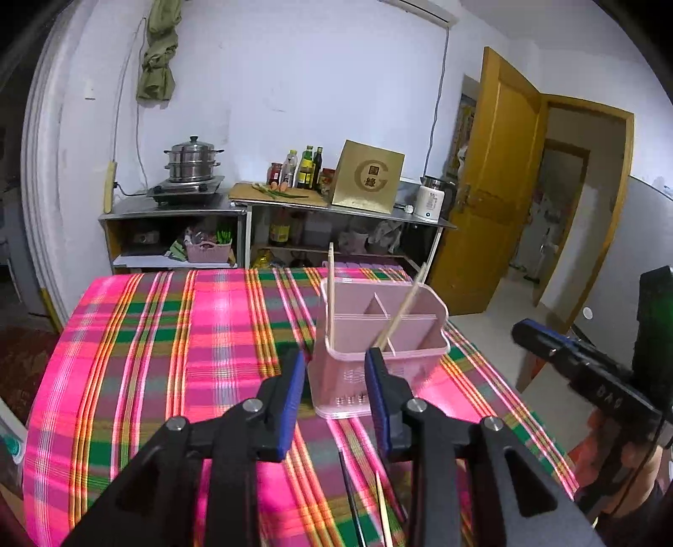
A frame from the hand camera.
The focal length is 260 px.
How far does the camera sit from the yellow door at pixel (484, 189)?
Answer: Around 1322 mm.
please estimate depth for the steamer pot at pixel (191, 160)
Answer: Maybe 946 mm.
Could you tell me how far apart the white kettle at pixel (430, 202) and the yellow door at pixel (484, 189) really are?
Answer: The distance is about 485 mm.
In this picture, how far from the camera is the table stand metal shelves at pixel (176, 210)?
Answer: About 899 mm.
